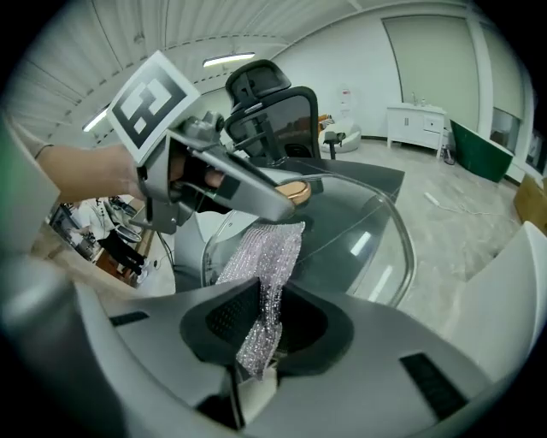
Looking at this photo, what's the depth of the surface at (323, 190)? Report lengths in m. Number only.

0.226

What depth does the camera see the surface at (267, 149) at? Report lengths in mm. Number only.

424

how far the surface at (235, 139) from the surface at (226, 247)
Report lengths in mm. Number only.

691

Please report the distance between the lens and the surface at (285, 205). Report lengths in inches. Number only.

4.4

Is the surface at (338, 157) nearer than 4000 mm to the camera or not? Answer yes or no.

yes

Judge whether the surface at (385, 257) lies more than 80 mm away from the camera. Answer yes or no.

yes

